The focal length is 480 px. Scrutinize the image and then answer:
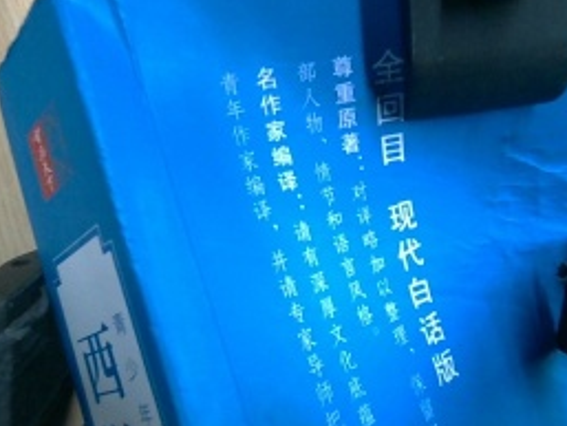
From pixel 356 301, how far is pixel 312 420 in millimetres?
18

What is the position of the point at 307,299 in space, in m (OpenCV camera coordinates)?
(0.004, 0.013, 0.070)

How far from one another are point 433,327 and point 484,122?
0.114ft

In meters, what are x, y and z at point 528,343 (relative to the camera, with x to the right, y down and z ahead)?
(0.040, 0.021, 0.077)

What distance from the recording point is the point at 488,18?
0.063 metres

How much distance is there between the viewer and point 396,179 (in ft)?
0.245

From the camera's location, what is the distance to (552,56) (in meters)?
0.066

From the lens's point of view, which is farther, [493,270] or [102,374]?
[493,270]

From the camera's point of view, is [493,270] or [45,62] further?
[493,270]

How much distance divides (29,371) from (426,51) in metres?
0.069

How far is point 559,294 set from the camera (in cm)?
7.9

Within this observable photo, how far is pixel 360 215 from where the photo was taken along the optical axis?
0.073m

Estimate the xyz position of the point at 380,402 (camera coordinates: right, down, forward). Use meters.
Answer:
(0.015, 0.030, 0.074)

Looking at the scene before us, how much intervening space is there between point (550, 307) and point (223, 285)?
54 millimetres

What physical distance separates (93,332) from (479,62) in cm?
6.2

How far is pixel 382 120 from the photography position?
0.073m

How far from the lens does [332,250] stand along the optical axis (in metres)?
0.071

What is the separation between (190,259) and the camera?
53 mm

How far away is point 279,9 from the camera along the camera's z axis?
2.63 inches

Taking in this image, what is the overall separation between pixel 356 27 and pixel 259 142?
23 millimetres
